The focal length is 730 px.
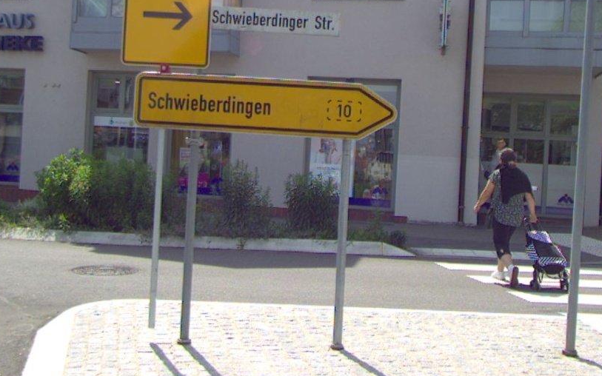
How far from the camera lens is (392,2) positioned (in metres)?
14.1

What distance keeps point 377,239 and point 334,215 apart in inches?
125

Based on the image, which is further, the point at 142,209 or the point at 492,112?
the point at 492,112

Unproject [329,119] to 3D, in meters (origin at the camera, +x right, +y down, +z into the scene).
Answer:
(0.18, -0.44, 4.81)

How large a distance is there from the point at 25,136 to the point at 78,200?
5.45 m

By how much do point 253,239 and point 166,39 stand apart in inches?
237

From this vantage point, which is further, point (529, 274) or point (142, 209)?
point (142, 209)

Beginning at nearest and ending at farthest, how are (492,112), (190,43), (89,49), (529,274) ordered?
(190,43), (529,274), (89,49), (492,112)

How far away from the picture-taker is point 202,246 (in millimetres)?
10077

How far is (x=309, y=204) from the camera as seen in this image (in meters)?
11.3

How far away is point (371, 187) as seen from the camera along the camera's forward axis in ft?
48.3

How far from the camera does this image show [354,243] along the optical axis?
10.6 meters

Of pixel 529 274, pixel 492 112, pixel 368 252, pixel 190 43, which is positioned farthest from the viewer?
pixel 492 112

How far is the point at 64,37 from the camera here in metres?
14.6

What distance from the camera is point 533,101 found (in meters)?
16.4

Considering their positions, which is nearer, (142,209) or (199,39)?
(199,39)

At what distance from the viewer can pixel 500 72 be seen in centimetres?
1544

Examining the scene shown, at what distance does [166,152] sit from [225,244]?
5481 millimetres

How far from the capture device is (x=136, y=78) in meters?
4.80

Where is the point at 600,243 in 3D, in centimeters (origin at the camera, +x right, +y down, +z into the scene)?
(455, 81, 1139)

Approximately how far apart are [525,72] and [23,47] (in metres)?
10.8

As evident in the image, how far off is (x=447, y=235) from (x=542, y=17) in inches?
194

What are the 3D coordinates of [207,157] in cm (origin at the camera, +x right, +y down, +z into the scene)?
(-204, -65, 1571)
